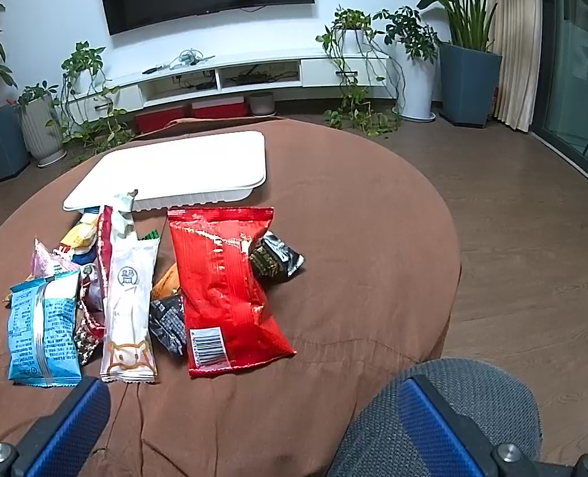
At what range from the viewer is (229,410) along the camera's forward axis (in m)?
0.226

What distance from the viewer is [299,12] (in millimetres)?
2050

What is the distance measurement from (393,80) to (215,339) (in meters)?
2.360

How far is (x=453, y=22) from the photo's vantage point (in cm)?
190.5

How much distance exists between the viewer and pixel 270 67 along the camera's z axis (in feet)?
7.160

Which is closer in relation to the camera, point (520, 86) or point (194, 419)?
point (194, 419)

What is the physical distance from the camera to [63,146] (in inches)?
83.93

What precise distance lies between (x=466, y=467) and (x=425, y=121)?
8.385 ft

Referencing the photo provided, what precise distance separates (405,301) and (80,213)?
477mm

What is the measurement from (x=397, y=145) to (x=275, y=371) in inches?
73.34

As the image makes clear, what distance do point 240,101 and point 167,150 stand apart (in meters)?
1.863

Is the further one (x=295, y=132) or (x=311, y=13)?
(x=311, y=13)

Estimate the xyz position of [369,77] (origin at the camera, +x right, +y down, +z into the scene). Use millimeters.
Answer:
(508, -1051, 2071)

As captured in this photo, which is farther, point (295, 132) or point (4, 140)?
point (4, 140)

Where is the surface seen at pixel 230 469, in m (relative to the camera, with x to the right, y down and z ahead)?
(-0.038, 0.149, 0.187)

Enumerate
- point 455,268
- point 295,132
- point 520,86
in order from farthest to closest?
point 520,86 → point 295,132 → point 455,268

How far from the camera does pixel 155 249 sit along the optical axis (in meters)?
0.279

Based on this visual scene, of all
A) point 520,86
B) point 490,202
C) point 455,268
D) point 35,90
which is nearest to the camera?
point 455,268

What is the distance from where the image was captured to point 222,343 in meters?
0.240

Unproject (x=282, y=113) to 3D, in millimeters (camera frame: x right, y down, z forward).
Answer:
(-62, -862, 2297)

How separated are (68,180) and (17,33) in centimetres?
236.0

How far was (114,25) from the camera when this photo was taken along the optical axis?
1.840 meters

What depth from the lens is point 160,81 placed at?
2.115 meters
